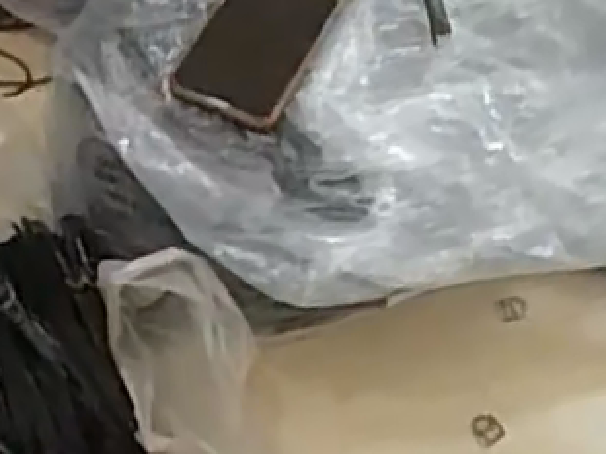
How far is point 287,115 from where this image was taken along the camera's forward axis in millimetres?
734

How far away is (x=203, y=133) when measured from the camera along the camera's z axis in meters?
0.736

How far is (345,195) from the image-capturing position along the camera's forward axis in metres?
0.706

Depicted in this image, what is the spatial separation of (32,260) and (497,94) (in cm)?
32.6

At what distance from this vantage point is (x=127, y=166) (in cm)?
73.1

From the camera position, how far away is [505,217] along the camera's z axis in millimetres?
726

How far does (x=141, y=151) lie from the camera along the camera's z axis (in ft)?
2.409

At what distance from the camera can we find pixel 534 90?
0.745m

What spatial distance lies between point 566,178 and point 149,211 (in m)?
0.275

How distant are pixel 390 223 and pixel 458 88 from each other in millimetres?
110

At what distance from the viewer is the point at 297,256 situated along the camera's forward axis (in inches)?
27.57

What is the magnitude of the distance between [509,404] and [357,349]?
0.377ft

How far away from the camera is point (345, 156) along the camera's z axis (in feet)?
2.347

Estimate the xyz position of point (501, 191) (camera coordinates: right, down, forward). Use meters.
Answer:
(0.125, -0.023, 0.725)

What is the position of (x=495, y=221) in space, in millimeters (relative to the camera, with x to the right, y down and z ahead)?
(121, -4, 724)

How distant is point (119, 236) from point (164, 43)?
137 millimetres

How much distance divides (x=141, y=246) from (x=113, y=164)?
0.064m

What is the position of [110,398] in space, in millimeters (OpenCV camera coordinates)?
(-127, 112, 740)
